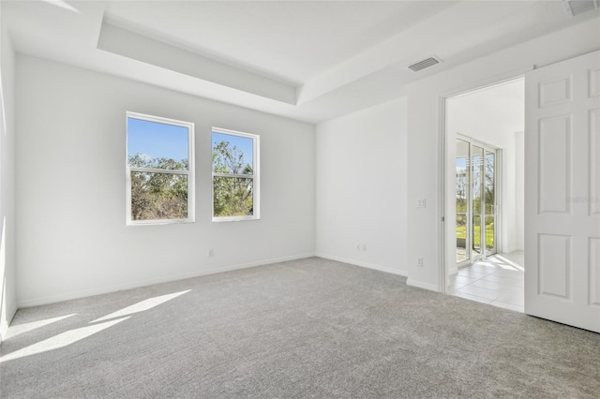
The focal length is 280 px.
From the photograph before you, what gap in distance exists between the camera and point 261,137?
523cm

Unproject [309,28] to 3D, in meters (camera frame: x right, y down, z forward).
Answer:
(0.11, -1.86, 3.10)

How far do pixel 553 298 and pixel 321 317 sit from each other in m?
2.21

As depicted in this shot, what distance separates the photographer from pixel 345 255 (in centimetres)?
543

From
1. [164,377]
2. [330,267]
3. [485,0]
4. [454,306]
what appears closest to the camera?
[164,377]

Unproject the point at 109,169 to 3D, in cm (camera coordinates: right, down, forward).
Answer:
(-246, -38, 367)

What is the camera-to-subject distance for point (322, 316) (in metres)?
2.87

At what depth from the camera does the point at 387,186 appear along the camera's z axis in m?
4.73

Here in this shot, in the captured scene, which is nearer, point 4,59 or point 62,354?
point 62,354

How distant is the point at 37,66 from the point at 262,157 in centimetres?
315

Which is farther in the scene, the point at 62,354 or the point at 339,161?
the point at 339,161

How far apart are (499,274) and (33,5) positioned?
21.2 feet

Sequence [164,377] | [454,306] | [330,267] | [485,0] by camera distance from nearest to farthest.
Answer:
[164,377] → [485,0] → [454,306] → [330,267]

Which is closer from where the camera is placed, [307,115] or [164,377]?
[164,377]

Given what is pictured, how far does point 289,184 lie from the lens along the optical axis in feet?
18.6

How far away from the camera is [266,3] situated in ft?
8.87

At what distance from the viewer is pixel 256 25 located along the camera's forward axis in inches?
120

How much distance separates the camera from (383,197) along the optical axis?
4.79m

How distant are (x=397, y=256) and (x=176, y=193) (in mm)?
3572

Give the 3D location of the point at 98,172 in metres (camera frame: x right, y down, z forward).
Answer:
(-2.54, -0.34, 3.60)

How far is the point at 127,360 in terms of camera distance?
82.6 inches

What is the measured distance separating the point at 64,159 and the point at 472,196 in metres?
6.39

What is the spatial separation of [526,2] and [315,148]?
4.07m
